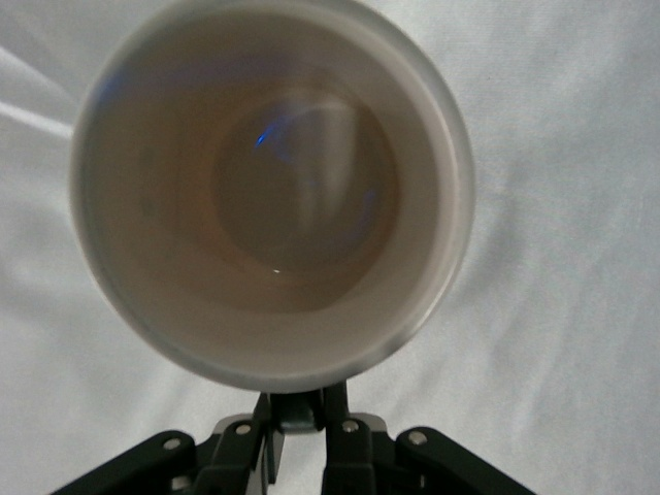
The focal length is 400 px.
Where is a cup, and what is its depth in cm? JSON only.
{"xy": [273, 180], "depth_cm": 16.5}
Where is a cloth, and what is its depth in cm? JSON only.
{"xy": [532, 366], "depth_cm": 20.2}
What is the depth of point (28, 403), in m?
0.18
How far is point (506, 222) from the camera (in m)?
0.19
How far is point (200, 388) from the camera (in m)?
0.19
